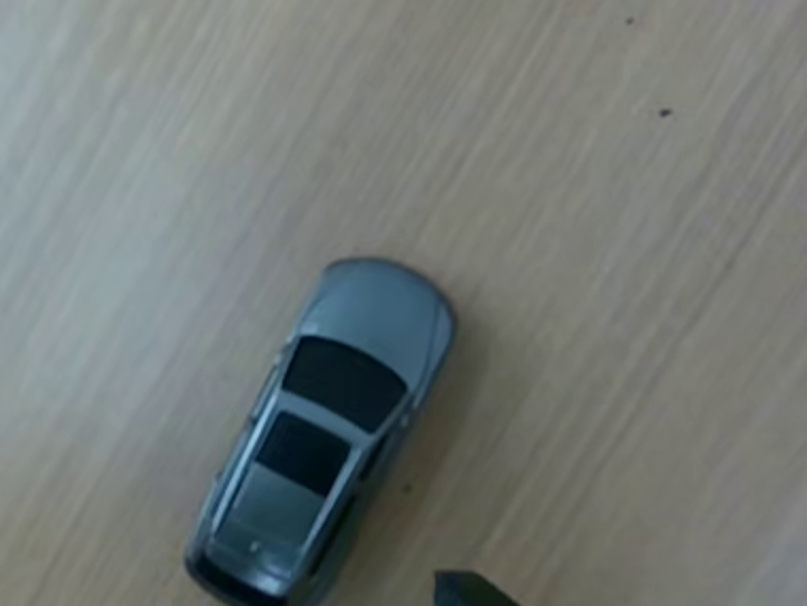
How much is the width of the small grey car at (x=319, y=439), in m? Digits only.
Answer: 0.025
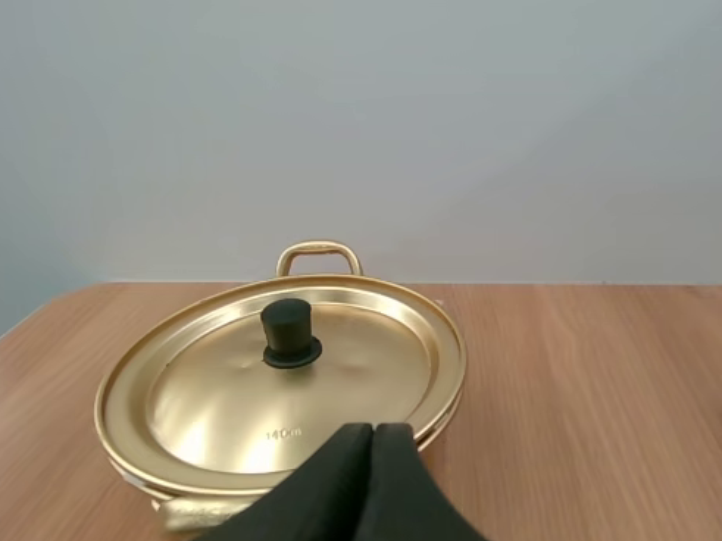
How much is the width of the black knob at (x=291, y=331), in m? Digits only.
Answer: 0.020
